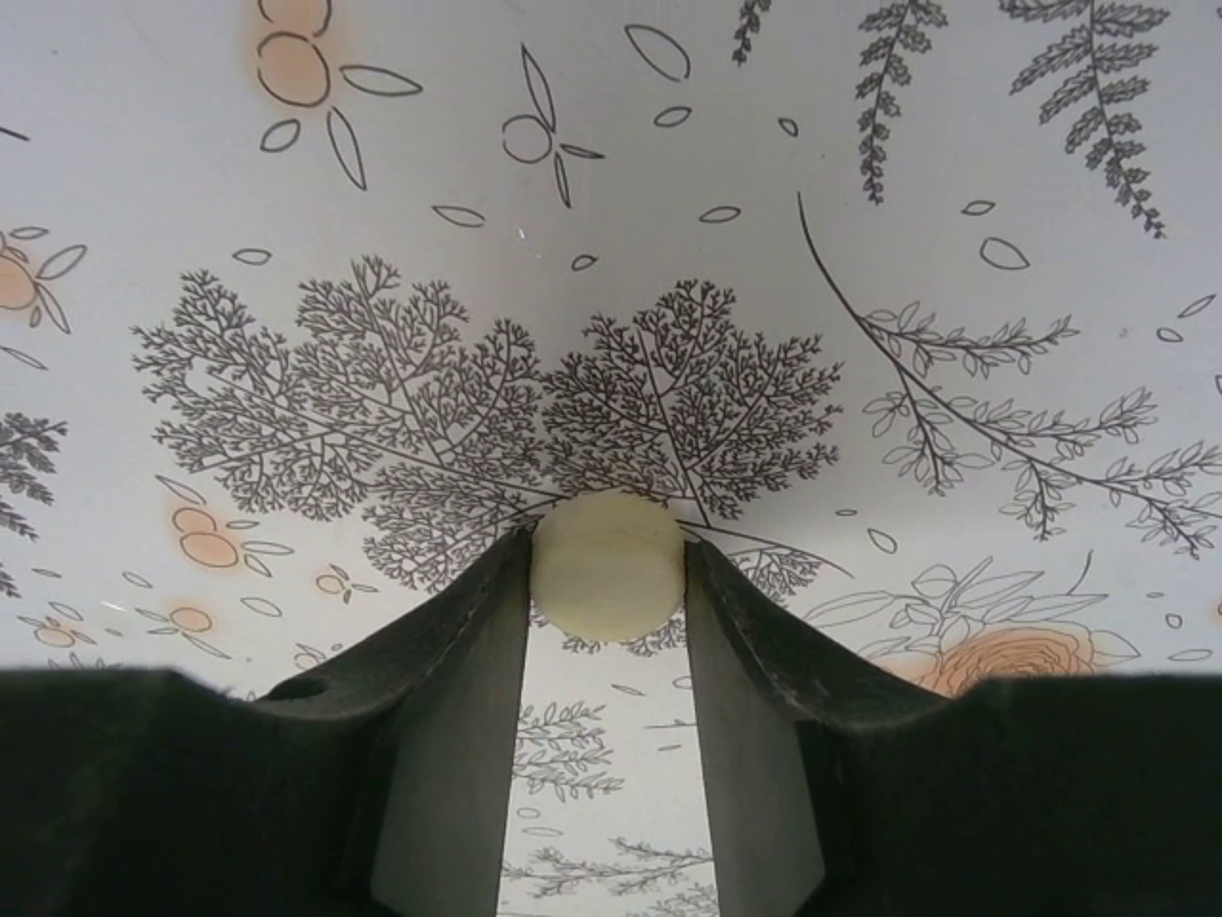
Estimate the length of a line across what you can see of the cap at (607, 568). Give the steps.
True span ≈ 2.9 cm
Edge pixels: (607, 491), (607, 642)
Span in the image = 642 - 491 = 151 px
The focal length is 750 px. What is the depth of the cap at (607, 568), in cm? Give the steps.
Distance = focal length · true span / span in the image = 750 · 2.9 / 151 = 14.4 cm
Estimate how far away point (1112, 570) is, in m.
0.153
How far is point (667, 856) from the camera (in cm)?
22.9
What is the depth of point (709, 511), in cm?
14.4
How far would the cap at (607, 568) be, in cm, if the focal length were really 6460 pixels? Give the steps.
Distance = focal length · true span / span in the image = 6460 · 2.9 / 151 = 124.1 cm
